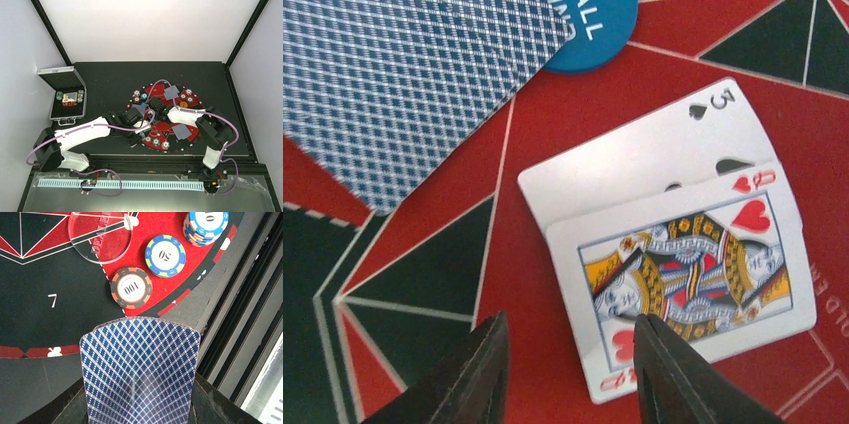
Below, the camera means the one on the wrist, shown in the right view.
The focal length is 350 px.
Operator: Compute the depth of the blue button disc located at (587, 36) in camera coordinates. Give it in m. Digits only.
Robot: 0.114
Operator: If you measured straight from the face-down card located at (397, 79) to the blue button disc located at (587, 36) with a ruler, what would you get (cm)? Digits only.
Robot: 6.2
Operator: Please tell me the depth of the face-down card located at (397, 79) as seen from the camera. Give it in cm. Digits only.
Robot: 10.7
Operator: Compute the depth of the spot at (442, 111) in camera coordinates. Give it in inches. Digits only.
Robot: 4.3
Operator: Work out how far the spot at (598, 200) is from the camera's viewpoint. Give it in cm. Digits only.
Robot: 11.4
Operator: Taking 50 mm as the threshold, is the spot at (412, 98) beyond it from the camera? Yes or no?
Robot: Yes
